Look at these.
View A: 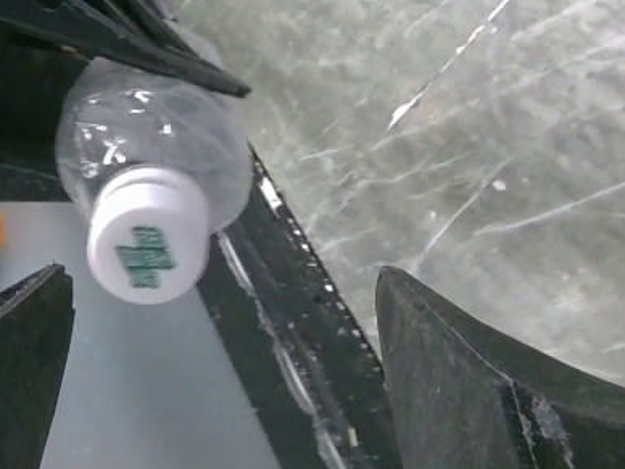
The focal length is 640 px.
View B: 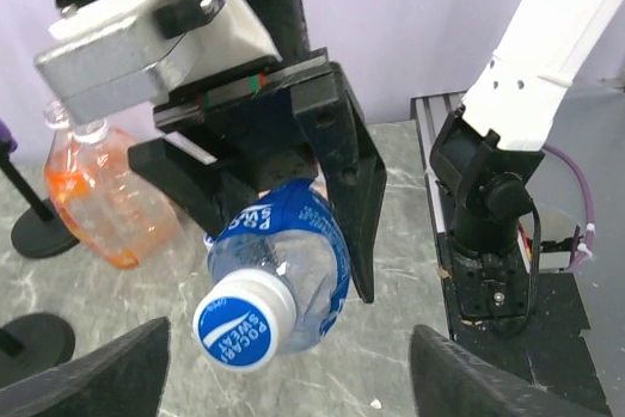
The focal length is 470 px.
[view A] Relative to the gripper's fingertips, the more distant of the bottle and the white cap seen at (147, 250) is the bottle.
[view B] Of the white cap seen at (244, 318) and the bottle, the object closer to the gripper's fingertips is the white cap.
